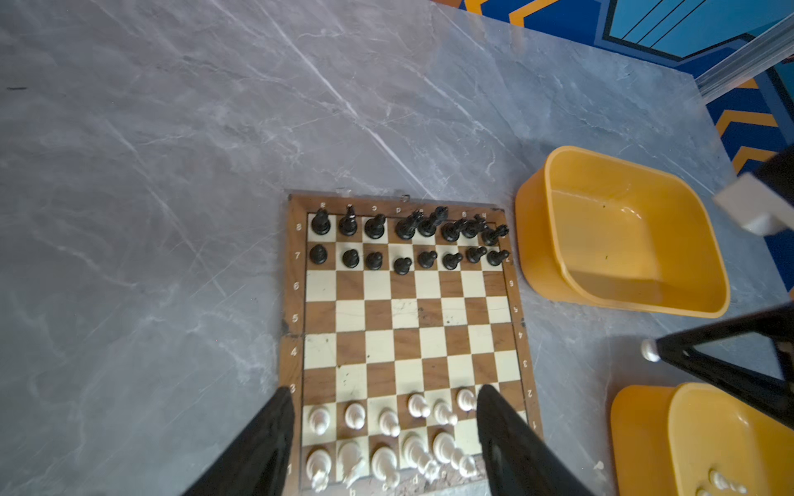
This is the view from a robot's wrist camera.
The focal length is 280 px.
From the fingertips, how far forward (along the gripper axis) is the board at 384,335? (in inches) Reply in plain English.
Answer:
Along where the gripper points, the separation between its tips and the board at 384,335 is 5.0 inches.
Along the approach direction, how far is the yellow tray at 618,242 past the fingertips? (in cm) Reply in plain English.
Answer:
The gripper's remaining advance to be level with the yellow tray at 618,242 is 27.4 centimetres.
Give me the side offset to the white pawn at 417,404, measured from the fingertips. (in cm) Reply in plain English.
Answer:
With respect to the gripper tips, the lateral displacement of the white pawn at 417,404 is 2.7 centimetres to the right.
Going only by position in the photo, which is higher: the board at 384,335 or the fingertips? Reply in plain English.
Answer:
In the photo, the board at 384,335 appears higher than the fingertips.
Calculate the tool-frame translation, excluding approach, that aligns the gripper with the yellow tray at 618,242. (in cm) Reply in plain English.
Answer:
The alignment correction needed for the yellow tray at 618,242 in the gripper's frame is 32.0 centimetres to the right and 8.1 centimetres down.
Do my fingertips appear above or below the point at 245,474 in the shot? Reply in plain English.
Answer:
In the shot, the fingertips are above the point at 245,474.
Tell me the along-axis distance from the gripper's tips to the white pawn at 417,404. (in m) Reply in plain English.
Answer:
The forward offset of the white pawn at 417,404 from the gripper's fingertips along the gripper's pointing direction is 0.090 metres.
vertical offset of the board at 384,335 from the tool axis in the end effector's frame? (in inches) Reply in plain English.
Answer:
In the gripper's own frame, the vertical correction needed to align with the board at 384,335 is 3.7 inches down.
